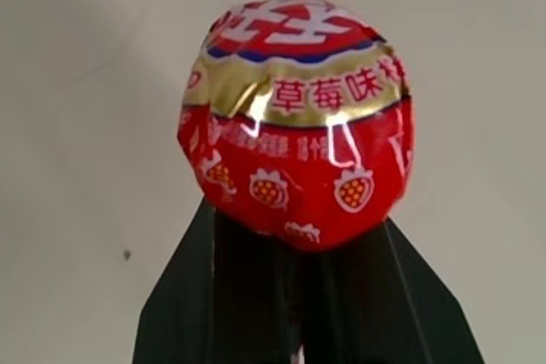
> will need to grip the red lollipop, how wide is it
I need it in inches. Leave out the unit.
1.1
